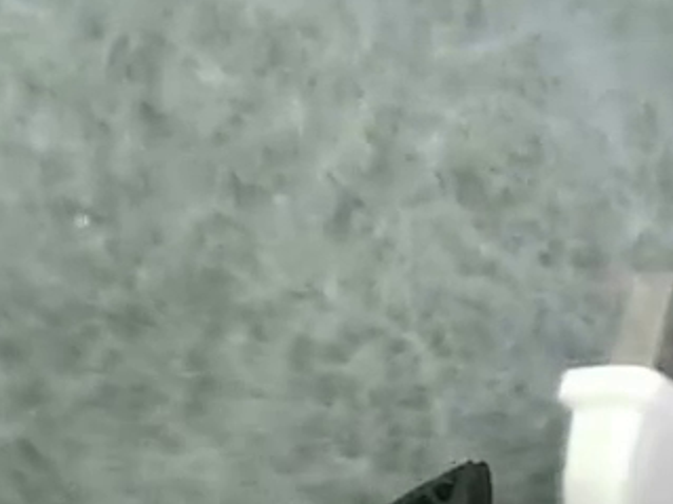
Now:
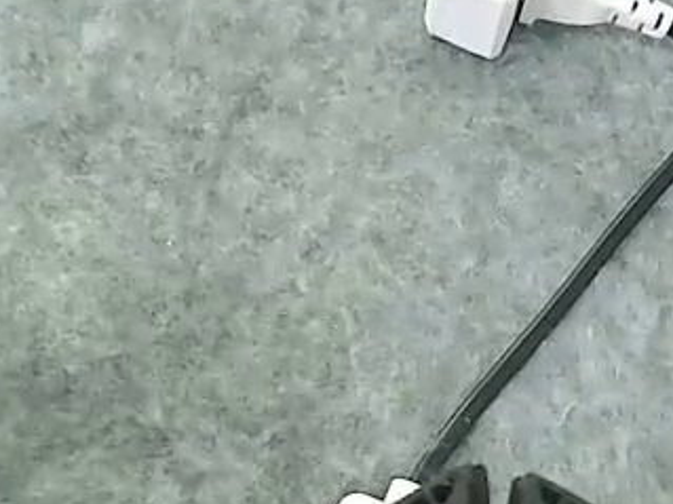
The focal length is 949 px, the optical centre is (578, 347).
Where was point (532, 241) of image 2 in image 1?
out of view
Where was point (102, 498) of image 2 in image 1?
out of view
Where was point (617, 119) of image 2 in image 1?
out of view
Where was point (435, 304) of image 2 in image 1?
[578, 308]
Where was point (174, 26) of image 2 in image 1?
out of view
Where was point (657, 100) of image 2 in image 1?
out of view
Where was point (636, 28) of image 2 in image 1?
out of view
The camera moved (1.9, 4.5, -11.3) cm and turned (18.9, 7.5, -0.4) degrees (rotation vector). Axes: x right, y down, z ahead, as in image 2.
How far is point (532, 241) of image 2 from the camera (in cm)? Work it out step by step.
Same point in image 1: out of view, so can't triangulate
Depth by eye ≈ 23.8 cm
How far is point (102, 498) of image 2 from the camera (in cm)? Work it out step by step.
Same point in image 1: out of view, so can't triangulate
Depth by eye ≈ 20.6 cm
